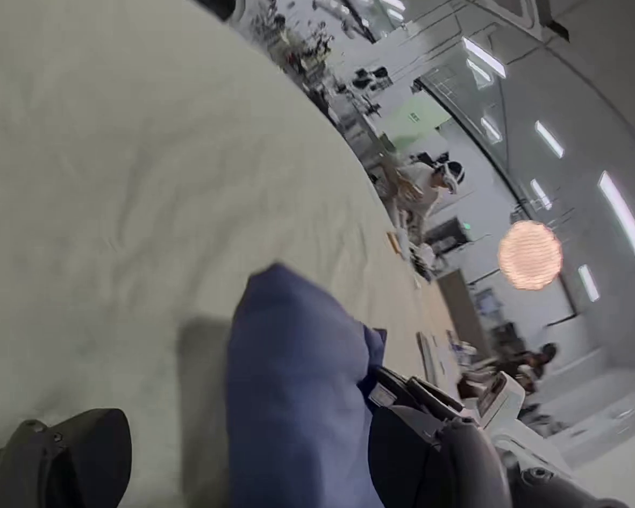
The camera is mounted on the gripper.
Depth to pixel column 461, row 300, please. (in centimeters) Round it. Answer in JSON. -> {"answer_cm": 350}
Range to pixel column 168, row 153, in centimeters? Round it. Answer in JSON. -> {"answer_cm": 20}
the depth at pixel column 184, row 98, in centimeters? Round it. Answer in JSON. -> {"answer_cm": 27}
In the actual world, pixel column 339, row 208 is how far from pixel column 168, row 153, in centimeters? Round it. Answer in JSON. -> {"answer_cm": 38}
